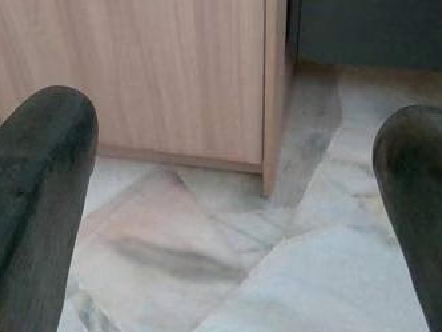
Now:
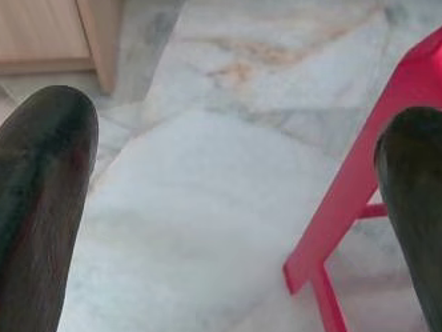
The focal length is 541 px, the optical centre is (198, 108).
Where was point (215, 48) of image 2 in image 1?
[362, 173]
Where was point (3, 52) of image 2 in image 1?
[192, 148]
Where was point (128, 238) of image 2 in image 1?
[274, 325]
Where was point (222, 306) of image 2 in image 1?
out of view
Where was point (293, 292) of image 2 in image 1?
out of view
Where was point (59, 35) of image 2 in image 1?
[241, 143]
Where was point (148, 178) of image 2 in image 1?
[295, 276]
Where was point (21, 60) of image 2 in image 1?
[205, 157]
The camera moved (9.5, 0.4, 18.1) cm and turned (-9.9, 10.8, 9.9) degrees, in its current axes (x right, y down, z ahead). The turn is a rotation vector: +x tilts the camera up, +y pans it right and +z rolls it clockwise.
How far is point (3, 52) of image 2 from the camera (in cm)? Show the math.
In image 1: (192, 148)
Lens distortion: small
With the camera's turn undone = (192, 148) rotated by (9.9, -10.8, -9.9) degrees = (88, 64)
Parallax in x = 88 - 3 = 85 px
Pixels from centre = 88 - 198 = -110 px
Depth = (focal length · move right - pixels from centre · move ahead) / parallax = (541 · 9.5 - (-110) · 18.1) / 85 = (5139.5 - (-1991)) / 85 = 7130.5 / 85 = 83.9 cm
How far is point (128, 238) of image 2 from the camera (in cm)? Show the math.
In image 1: (274, 325)
Lens distortion: small
With the camera's turn undone = (274, 325) rotated by (9.9, -10.8, -9.9) degrees = (197, 214)
Parallax in x = 197 - 128 = 69 px
Pixels from centre = 197 - 198 = -1 px
Depth = (focal length · move right - pixels from centre · move ahead) / parallax = (541 · 9.5 - (-1) · 18.1) / 69 = (5139.5 - (-18.1)) / 69 = 5157.6 / 69 = 74.7 cm
